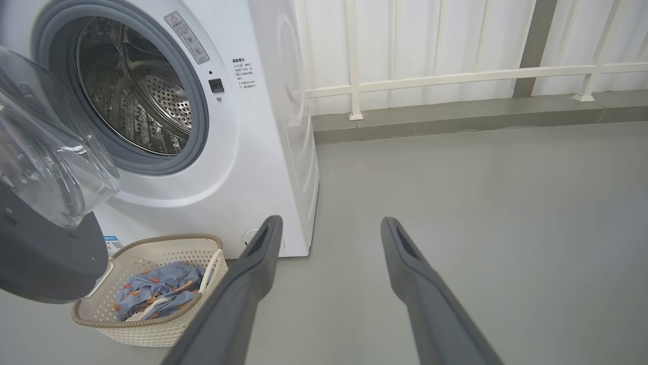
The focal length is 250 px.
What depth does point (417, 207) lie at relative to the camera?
73.5 cm

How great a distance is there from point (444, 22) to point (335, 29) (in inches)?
18.06

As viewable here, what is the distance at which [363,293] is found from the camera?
533mm

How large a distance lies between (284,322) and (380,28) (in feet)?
3.780

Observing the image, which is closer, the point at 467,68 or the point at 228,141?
the point at 228,141

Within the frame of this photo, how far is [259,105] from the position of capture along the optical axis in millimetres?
425

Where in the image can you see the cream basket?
[151,315]

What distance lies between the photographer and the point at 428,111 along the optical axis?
3.927 feet

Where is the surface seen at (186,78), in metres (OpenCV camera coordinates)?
(-0.234, -0.176, 0.418)

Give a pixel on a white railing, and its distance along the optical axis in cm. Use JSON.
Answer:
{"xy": [456, 76], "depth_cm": 109.8}

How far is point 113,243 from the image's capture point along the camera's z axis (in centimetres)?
64.8

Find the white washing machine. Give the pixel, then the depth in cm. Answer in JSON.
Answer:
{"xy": [252, 152], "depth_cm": 47.3}

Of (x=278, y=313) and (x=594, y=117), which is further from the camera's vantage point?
(x=594, y=117)

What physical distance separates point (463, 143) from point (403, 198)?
0.455 m

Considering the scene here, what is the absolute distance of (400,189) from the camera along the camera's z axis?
2.699 ft

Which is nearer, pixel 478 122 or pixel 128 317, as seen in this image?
pixel 128 317

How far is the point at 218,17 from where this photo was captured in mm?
358

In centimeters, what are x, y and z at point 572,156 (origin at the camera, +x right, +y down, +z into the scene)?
(85.5, -9.1, 82.4)

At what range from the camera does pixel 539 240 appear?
569 millimetres

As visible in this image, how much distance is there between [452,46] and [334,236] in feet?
3.280
